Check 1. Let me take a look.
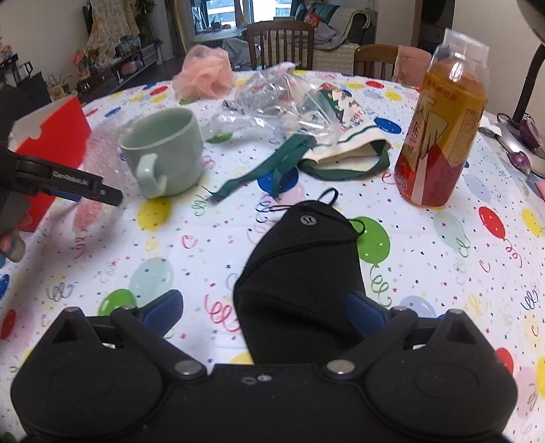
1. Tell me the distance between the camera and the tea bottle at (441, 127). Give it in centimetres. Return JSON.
{"answer_cm": 18.1}
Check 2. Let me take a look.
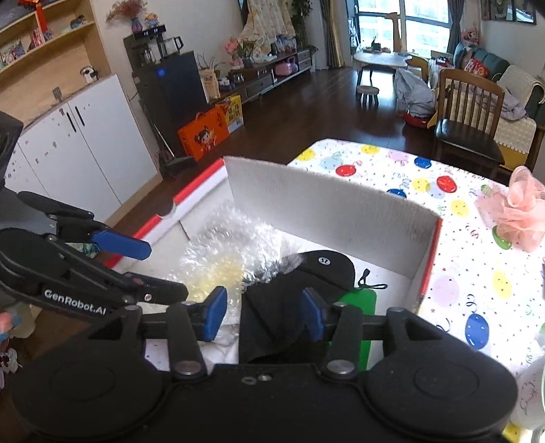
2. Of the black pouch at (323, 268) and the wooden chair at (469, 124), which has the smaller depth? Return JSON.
{"answer": "black pouch"}
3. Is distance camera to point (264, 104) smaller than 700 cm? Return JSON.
{"answer": true}
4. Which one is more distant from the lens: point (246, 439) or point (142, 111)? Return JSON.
{"answer": "point (142, 111)"}
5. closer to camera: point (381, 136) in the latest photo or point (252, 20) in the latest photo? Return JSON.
{"answer": "point (381, 136) in the latest photo"}
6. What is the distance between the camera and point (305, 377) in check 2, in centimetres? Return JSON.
{"answer_cm": 5.2}
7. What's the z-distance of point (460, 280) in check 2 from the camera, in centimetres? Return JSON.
{"answer_cm": 26.9}
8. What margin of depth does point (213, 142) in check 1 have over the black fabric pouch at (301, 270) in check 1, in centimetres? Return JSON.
{"answer_cm": 15.7}
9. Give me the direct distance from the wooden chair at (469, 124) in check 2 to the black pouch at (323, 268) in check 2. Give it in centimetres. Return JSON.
{"answer_cm": 166.6}
